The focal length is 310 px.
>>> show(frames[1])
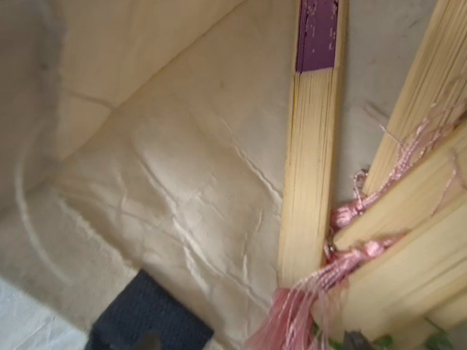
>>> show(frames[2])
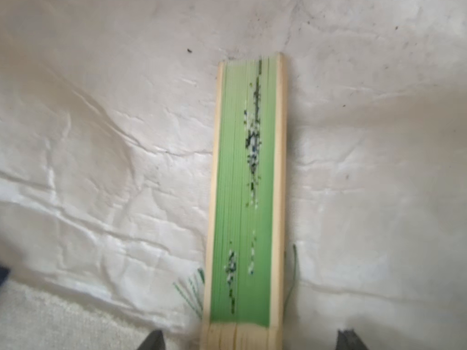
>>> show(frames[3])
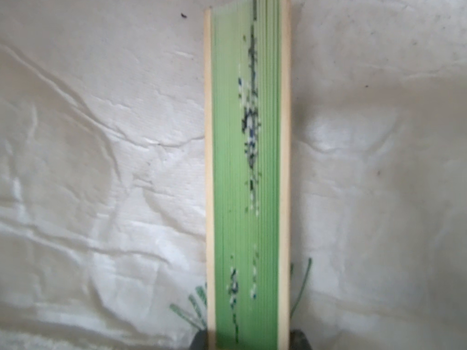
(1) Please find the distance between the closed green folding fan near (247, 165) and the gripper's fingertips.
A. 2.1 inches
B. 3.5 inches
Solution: A
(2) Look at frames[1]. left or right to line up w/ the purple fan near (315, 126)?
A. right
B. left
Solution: A
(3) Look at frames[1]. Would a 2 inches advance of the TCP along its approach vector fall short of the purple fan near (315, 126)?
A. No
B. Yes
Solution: B
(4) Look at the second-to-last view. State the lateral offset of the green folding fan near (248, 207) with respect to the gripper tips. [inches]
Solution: left: 0.2 inches
